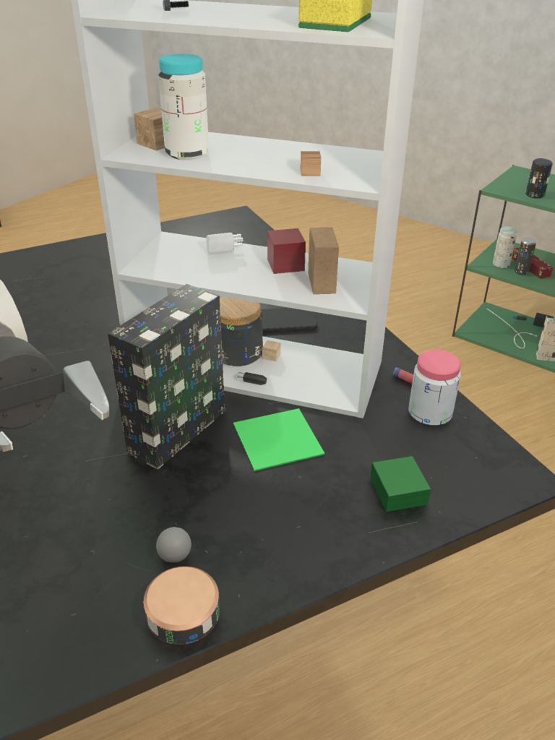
(1) For this image, is the camera closer to the point at (308,274) or not, when compared with the jar at (183,106)?
Solution: No.
(2) For this image, is the camera closer to the point at (230,251) or not, when compared with the point at (129,366)?
Solution: No.
(3) For this image, is the camera closer to the box at (323,260) or not, when compared with the point at (44,575)?
Solution: No.
(4) For this image, is the camera closer to the cube at (286,251) or not, when compared with the sponge at (334,14)?
Solution: No.
(5) For this image, is the camera closer to the point at (76,225) or not, when compared with the point at (285,431)?
Solution: No.
(6) What depth does the camera see the point at (103,121) at? (in cm) A rough figure will do.
Solution: 96 cm.
(7) How far is the sponge at (334,14) from the box at (323,260)? (in cm) A rough figure will do.
Solution: 32 cm.
